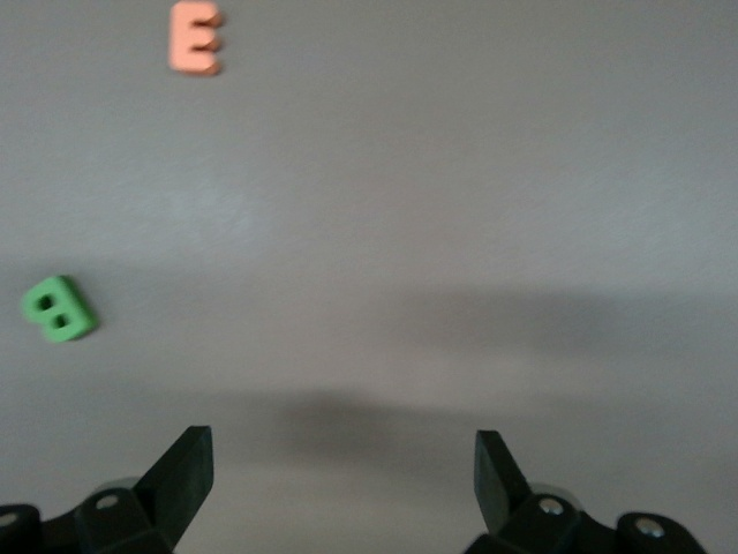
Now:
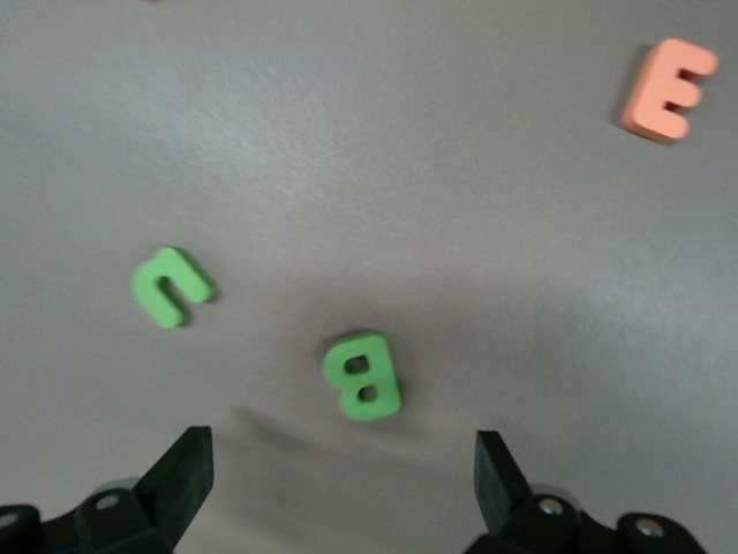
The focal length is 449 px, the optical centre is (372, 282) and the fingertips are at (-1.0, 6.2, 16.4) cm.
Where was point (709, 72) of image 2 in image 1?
[211, 18]
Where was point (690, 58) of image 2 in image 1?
[194, 12]
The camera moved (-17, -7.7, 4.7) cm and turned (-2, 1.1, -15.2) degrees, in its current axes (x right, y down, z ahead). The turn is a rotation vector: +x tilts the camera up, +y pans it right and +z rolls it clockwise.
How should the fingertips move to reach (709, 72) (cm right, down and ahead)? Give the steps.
Same point in image 1: (211, 18)
Lens distortion: small
Without the rotation = (211, 18) rotated by (2, -1.1, 15.2) degrees = (277, -40)
Parallax in x = 277 - 709 = -432 px
Pixels from centre = 277 - 372 = -95 px
Depth = (focal length · move right - pixels from centre · move ahead) / parallax = (449 · (-17) - (-95) · 4.7) / (-432) = (-7633 - (-446.5)) / (-432) = -7186.5 / (-432) = 16.6 cm
Right of the camera = (x - centre x) · depth / focal length = (709 - 372) · 16.6 / 449 = 12.5 cm
Down from the camera = (y - centre y) · depth / focal length = (72 - 282) · 16.6 / 449 = -7.8 cm
Offset = (right, down, depth) - fingertips = (12.5, -7.8, 16.6) - (-1.0, 6.2, 16.4) = (13.5, -14.0, 0.2) cm
Is that point where the fingertips would close? no
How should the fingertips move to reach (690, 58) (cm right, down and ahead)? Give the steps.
Same point in image 1: (194, 12)
Lens distortion: small
Without the rotation = (194, 12) rotated by (2, -1.1, 15.2) degrees = (261, -51)
Parallax in x = 261 - 690 = -429 px
Pixels from centre = 261 - 372 = -111 px
Depth = (focal length · move right - pixels from centre · move ahead) / parallax = (449 · (-17) - (-111) · 4.7) / (-429) = (-7633 - (-521.7)) / (-429) = -7111.3 / (-429) = 16.6 cm
Right of the camera ≈ 11.9 cm
Down from the camera ≈ -8.4 cm
Offset = (right, down, depth) - fingertips = (11.9, -8.4, 16.6) - (-1.0, 6.2, 16.4) = (12.9, -14.6, 0.2) cm
Is that point where the fingertips would close? no
